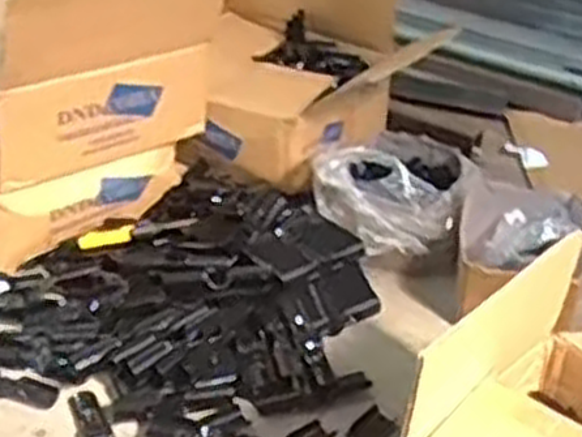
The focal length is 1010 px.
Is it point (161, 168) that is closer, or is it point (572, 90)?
point (161, 168)

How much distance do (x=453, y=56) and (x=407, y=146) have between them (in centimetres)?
41.8

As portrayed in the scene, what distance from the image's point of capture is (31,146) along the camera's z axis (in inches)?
47.80

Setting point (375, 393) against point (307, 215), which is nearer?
point (375, 393)

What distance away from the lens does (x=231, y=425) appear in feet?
3.530

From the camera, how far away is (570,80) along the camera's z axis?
1.707 m

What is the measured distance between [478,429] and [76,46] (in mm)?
625

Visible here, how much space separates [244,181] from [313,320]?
1.060 ft

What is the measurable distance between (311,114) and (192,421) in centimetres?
53.0

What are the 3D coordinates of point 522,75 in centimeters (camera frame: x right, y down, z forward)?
(39.9, -24.7, 173.9)

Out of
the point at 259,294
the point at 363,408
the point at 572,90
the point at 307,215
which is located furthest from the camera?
the point at 572,90

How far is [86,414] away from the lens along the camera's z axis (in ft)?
3.573

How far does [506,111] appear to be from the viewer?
5.581 ft

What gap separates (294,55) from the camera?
153.4 centimetres

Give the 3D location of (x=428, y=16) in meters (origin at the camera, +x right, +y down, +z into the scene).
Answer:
(0.246, -0.361, 1.812)

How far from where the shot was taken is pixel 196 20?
4.170 feet

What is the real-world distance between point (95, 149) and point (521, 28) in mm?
900

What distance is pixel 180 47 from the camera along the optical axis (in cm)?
127.7

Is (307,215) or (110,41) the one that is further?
(307,215)

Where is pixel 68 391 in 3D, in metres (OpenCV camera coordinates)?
(-0.243, 0.190, 1.114)

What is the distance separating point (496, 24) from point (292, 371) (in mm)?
960

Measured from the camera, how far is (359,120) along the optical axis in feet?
4.967

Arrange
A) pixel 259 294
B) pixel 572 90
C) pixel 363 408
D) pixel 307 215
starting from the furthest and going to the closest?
pixel 572 90
pixel 307 215
pixel 259 294
pixel 363 408
